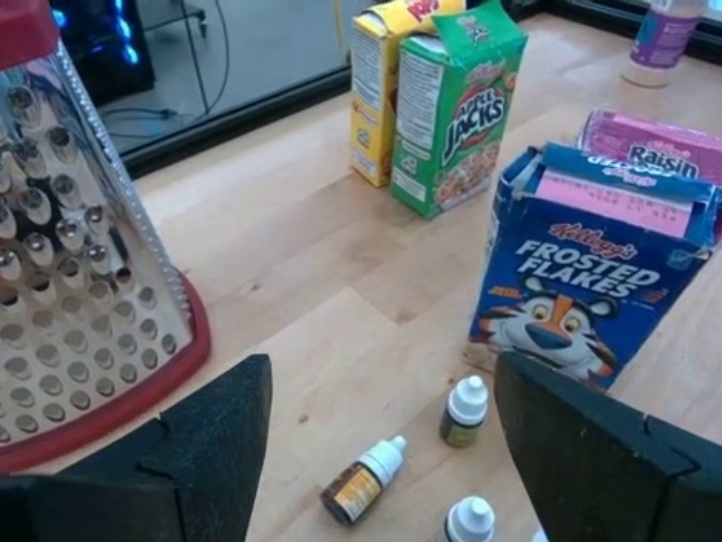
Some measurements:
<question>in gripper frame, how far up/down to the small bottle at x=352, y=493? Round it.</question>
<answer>It's 11 cm down in the gripper's frame.</answer>
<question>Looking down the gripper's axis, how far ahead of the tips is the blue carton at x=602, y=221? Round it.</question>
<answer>Estimated 9 cm.</answer>
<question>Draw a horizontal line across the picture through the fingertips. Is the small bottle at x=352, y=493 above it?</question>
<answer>No.</answer>
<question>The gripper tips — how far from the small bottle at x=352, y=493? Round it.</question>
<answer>My estimate: 13 cm.</answer>
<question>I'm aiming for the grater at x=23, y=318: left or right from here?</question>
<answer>Pretty sure it's left.</answer>
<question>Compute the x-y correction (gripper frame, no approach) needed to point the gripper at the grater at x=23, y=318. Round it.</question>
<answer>Shift 14 cm left and 3 cm down.</answer>
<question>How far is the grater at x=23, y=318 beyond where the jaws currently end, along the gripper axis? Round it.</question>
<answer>About 10 cm, forward only.</answer>
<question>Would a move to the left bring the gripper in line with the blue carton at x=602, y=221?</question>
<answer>No</answer>
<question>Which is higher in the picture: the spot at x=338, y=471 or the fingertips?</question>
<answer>In the picture, the fingertips appear higher than the spot at x=338, y=471.</answer>
